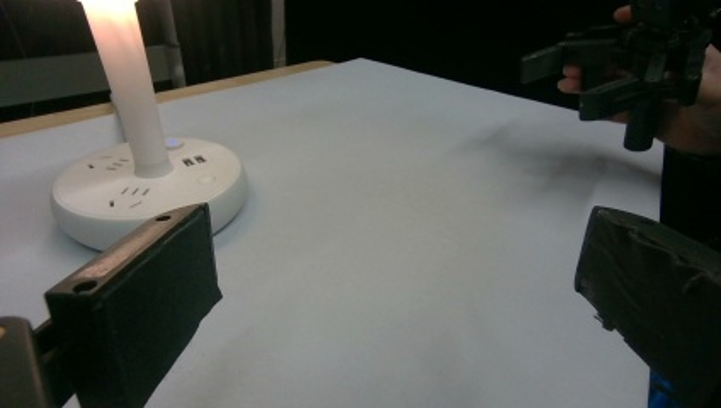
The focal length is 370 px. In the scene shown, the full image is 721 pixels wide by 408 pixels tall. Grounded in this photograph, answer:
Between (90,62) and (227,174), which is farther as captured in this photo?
(90,62)

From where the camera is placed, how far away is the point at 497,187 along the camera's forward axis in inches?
13.05

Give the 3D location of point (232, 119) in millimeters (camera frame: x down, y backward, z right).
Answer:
(-94, -410, -143)

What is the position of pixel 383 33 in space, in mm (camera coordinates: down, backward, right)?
(-479, -1028, 63)

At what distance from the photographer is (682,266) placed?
0.063 meters

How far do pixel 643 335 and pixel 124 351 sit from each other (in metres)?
0.094

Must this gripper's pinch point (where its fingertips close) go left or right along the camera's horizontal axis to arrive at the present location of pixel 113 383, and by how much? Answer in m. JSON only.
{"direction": "left", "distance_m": 0.050}

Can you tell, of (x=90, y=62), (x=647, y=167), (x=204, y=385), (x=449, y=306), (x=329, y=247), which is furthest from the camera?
(x=90, y=62)

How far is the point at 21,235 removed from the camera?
0.231 metres

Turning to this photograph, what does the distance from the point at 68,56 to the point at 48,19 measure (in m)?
0.111

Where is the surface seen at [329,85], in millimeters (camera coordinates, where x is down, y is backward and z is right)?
(-174, -541, -46)

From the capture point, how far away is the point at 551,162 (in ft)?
1.268

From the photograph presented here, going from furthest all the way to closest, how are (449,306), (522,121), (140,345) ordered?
(522,121)
(449,306)
(140,345)

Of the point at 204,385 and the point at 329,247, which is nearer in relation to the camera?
the point at 204,385

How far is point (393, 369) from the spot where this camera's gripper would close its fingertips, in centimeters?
9.6

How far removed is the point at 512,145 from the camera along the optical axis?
16.35 inches

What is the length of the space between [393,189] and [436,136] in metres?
0.135

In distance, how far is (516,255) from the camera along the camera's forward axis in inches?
10.05

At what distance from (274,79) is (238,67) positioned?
3.428ft

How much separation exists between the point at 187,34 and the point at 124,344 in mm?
1490

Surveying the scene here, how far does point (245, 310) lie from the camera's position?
0.648ft

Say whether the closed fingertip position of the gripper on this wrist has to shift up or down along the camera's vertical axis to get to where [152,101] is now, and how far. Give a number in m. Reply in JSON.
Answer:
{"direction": "up", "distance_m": 0.070}

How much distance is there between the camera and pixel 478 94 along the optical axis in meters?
0.573

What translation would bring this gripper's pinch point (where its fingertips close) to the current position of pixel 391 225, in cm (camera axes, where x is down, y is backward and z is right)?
(0.8, -15.8, 1.3)

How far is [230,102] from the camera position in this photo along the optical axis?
45.2 cm

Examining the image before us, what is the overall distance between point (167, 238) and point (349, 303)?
0.482 feet

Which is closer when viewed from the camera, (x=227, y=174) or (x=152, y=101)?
(x=152, y=101)
